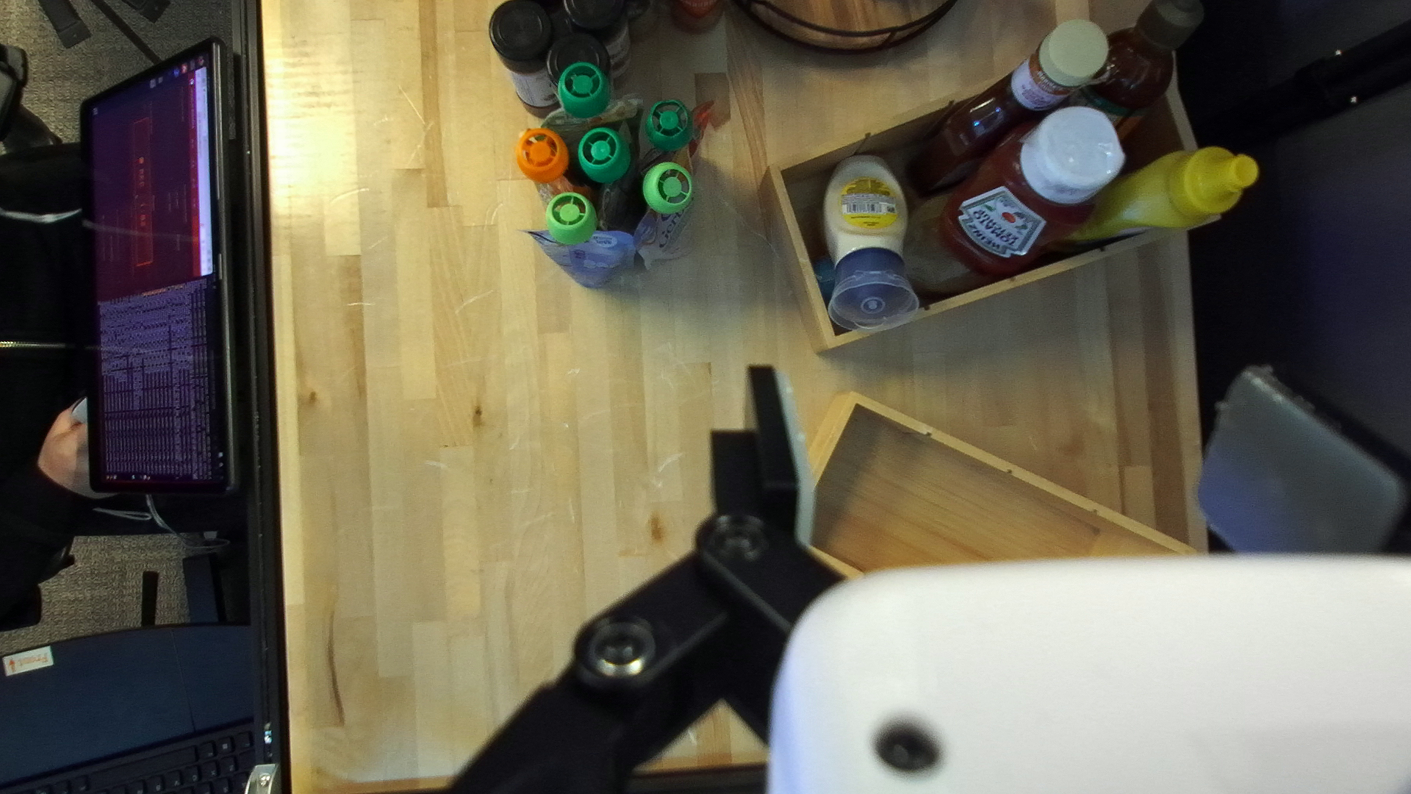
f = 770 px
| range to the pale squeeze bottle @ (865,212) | 57.1 centimeters |
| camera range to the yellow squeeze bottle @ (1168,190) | 47.6 centimeters |
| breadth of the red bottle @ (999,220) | 7.1 centimeters |
